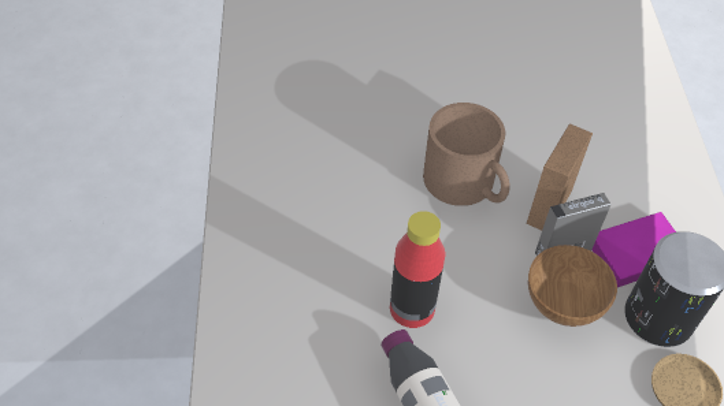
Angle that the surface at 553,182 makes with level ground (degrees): 90
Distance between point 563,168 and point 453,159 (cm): 11.7
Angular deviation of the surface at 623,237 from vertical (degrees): 90
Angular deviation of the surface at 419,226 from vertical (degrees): 89
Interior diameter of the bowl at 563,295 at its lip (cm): 8.6
